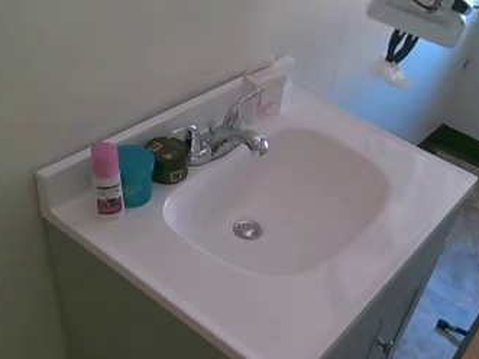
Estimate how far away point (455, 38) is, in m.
1.14
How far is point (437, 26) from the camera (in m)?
1.13
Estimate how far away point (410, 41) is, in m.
1.17
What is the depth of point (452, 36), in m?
1.14
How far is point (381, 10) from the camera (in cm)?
112.3
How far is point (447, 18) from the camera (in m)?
1.11
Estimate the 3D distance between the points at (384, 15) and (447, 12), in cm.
12.1
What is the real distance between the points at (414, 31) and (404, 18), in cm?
3.5
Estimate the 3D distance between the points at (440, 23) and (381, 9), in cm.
12.2
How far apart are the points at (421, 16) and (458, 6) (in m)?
0.07
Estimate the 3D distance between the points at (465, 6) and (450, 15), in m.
0.03
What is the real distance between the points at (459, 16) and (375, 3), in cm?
16.3
